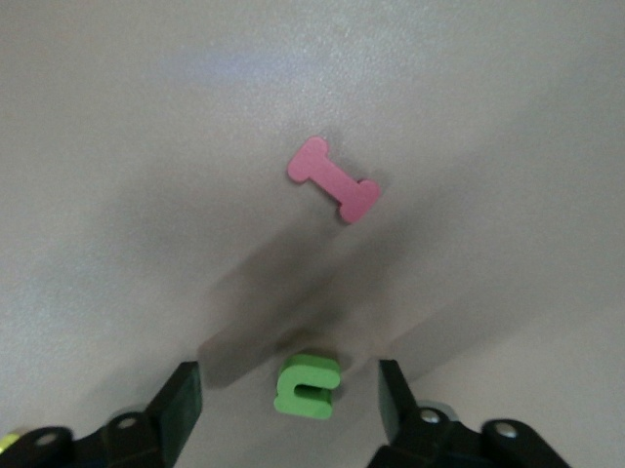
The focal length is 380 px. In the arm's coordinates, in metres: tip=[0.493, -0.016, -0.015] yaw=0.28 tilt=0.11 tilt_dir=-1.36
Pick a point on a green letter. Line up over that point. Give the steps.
Green letter: pixel (308, 387)
Where the gripper would land: (289, 372)
Error right in the image ≈ 0.008 m
Error up in the image ≈ -0.001 m
Image right, in the arm's axes = (cos(yaw), sin(yaw)) = (cos(0.28), sin(0.28)) = (0.961, 0.276)
Image up, in the arm's axes = (-sin(yaw), cos(yaw)) = (-0.276, 0.961)
Move = error right × image right + error up × image up = 0.008 × (0.961, 0.276) + (-0.001) × (-0.276, 0.961) = (0.008, 0.001) m
Target = tip + move = (0.493, -0.016) + (0.008, 0.001) = (0.501, -0.015) m
Distance to move = √(0.008² + 0.001²) = 0.008 m
Already lined up (within 0.02 m)? 0.008 < 0.02, so yes
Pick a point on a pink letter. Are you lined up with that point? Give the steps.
Pink letter: pixel (332, 179)
Where the gripper would land: (289, 372)
Error right in the image ≈ 0.017 m
Error up in the image ≈ 0.085 m
Image right, in the arm's axes = (cos(yaw), sin(yaw)) = (cos(0.28), sin(0.28)) = (0.961, 0.276)
Image up, in the arm's axes = (-sin(yaw), cos(yaw)) = (-0.276, 0.961)
Move = error right × image right + error up × image up = 0.017 × (0.961, 0.276) + 0.085 × (-0.276, 0.961) = (-0.007, 0.086) m
Target = tip + move = (0.493, -0.016) + (-0.007, 0.086) = (0.486, 0.070) m
Distance to move = √((-0.007)² + 0.086²) = 0.086 m
Lined up (within 0.02 m)? 0.086 ≥ 0.02, so no
